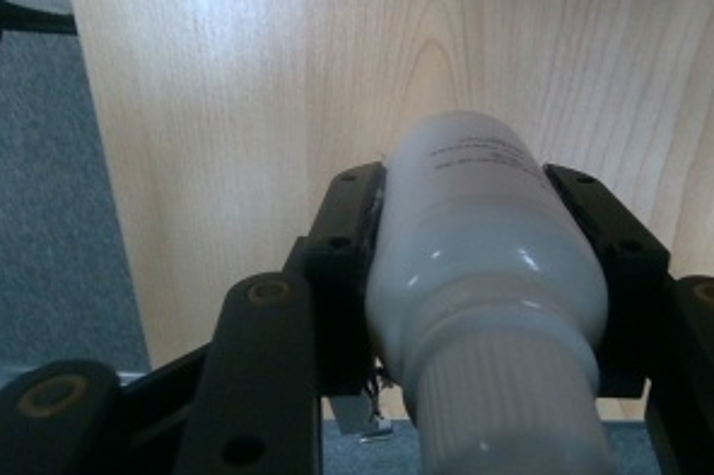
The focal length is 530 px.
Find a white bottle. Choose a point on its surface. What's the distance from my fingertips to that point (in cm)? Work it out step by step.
Where the fingertips would meet: pixel (450, 225), depth ≈ 11.2 cm
White bottle: pixel (486, 283), depth ≈ 6.9 cm
Forward = object depth − fingertip depth = 6.9 − 11.2 = -4.3 cm
Right of the fingertips ≈ 0.1 cm
Down from the fingertips ≈ 0.4 cm
Total distance = √(forward² + right² + down²) = √((-4.3)² + 0.1² + 0.4²) = 4.3 cm
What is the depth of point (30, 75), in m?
0.79
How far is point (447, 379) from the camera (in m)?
0.06
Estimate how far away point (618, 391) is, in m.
0.08
